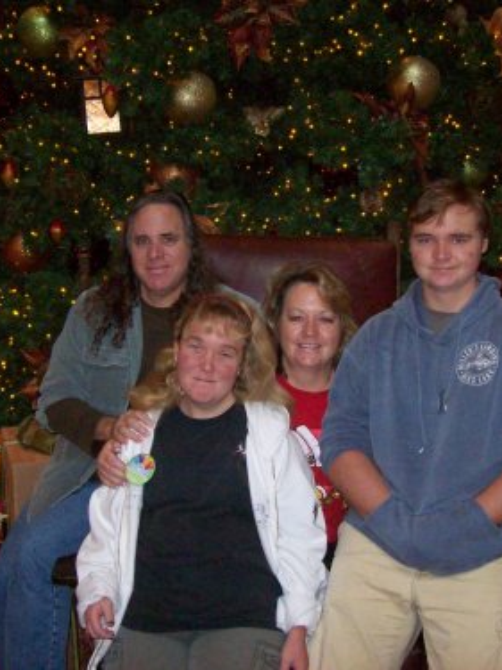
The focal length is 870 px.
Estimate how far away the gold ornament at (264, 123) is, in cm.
410.2
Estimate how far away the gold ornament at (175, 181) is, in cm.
382.4
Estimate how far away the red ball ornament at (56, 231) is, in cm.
387.3
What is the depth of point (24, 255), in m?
3.900
